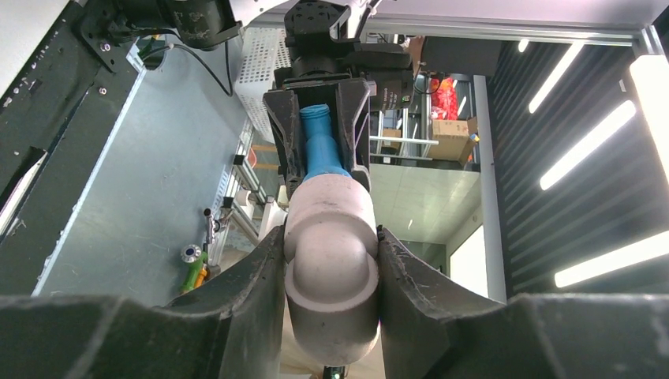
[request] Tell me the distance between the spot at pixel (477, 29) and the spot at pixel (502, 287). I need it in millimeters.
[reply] 3758 millimeters
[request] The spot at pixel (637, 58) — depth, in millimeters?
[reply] Its depth is about 680 millimeters.
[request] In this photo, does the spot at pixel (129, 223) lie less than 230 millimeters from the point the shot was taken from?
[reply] No
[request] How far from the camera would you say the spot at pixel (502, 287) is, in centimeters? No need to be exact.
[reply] 385 centimeters, roughly.
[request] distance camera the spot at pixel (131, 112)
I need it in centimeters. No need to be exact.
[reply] Looks like 49 centimeters.
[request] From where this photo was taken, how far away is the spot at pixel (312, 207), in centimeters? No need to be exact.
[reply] Estimated at 13 centimeters.
